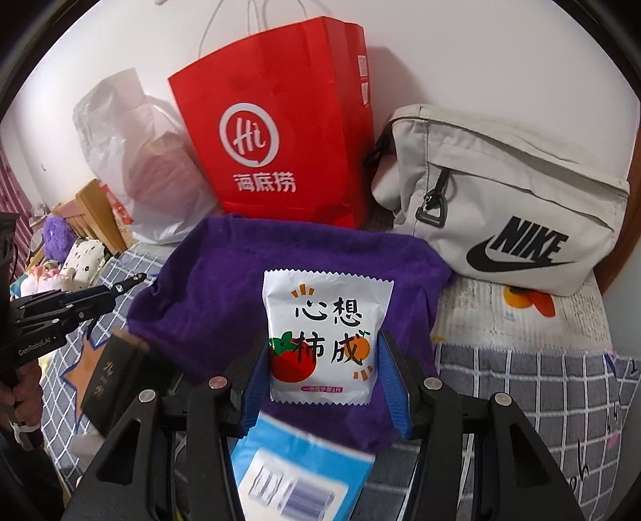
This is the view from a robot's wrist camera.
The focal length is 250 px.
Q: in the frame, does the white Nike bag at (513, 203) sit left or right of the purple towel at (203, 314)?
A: right
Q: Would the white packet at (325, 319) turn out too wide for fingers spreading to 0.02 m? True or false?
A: True.
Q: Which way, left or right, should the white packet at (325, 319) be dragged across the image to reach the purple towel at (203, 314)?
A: left
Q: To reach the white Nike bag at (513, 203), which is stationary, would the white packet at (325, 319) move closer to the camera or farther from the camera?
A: farther
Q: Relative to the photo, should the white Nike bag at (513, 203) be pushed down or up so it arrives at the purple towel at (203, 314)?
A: down
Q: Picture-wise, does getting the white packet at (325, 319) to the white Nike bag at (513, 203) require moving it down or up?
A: up
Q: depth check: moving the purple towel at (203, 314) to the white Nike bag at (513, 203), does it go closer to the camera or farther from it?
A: closer
